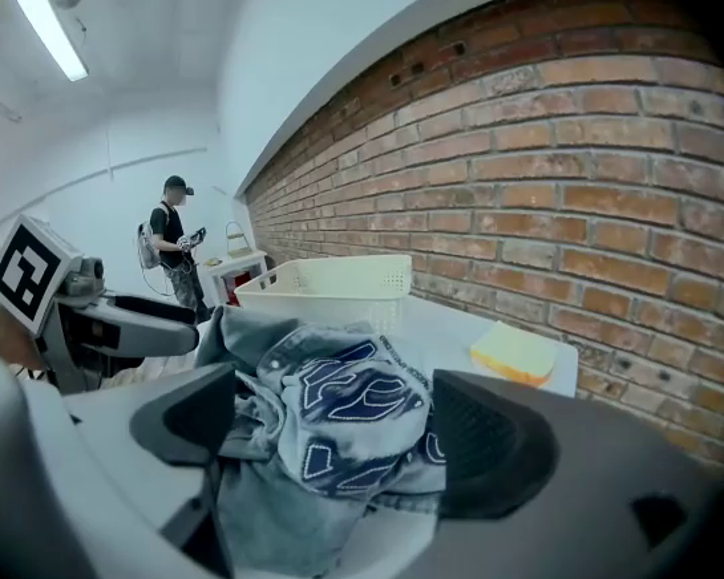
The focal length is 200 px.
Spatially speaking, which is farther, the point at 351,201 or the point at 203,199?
the point at 203,199

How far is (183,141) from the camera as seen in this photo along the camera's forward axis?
1.39m

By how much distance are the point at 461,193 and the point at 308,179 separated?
0.73 metres

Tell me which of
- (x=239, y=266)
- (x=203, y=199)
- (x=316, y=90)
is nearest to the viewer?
(x=316, y=90)

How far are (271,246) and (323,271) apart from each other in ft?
4.50

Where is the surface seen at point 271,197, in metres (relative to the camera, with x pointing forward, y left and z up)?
(1.314, 0.669, 0.697)

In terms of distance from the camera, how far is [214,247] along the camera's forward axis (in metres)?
1.98

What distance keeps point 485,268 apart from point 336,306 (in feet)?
1.18

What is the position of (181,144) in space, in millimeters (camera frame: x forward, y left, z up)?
(1381, 2012, 1661)

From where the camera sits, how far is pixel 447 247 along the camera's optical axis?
494 mm

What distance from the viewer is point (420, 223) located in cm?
52.6

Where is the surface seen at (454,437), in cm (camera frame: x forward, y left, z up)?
(6.3, -3.5, -5.4)

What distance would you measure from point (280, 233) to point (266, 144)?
685mm

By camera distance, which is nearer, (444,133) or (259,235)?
(444,133)

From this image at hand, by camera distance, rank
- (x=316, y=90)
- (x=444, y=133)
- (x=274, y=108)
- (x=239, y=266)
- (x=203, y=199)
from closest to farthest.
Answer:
(x=444, y=133)
(x=316, y=90)
(x=274, y=108)
(x=239, y=266)
(x=203, y=199)

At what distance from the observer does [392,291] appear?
0.51 metres

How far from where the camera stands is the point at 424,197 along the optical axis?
487mm

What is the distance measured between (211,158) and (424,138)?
255.9 cm

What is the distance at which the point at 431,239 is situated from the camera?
519 millimetres

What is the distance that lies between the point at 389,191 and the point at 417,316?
0.37m

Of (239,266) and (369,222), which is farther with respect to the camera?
(239,266)

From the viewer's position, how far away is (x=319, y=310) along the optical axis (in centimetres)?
30.9

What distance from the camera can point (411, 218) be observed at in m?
0.54
